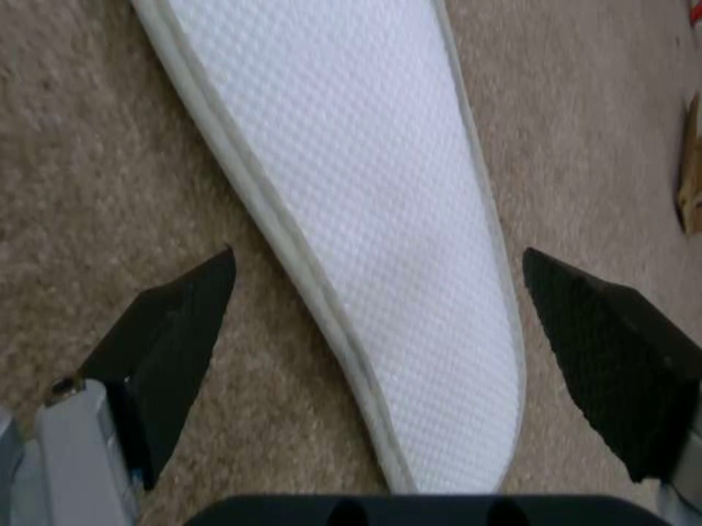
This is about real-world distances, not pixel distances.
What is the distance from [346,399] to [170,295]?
0.075 meters

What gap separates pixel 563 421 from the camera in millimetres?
229

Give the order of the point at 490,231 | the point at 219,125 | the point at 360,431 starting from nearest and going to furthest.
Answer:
1. the point at 219,125
2. the point at 360,431
3. the point at 490,231

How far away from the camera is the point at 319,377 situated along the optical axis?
13.1cm

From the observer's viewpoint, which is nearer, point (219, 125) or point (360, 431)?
point (219, 125)

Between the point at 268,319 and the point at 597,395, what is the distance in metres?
0.098

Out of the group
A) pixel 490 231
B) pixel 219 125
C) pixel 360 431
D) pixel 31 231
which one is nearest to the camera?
pixel 31 231

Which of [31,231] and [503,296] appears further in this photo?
[503,296]

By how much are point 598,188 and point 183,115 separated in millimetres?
316

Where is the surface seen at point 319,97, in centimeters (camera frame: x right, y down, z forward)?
(-1.2, -4.6, 13.1)

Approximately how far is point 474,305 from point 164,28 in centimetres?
15.2

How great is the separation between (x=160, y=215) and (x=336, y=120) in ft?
0.219

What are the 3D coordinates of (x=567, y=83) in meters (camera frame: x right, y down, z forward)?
(0.170, -0.106, 0.277)

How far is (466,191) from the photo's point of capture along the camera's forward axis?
18.0cm

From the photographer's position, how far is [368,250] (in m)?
0.139

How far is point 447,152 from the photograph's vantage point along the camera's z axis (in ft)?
0.565

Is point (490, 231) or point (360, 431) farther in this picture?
point (490, 231)

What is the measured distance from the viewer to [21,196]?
0.289 feet

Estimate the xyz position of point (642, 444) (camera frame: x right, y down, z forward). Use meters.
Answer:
(0.065, 0.031, 0.078)

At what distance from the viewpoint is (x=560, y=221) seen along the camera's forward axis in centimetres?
25.0

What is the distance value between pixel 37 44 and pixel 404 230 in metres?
0.125

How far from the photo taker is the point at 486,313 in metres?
0.180

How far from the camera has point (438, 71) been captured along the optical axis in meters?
0.173
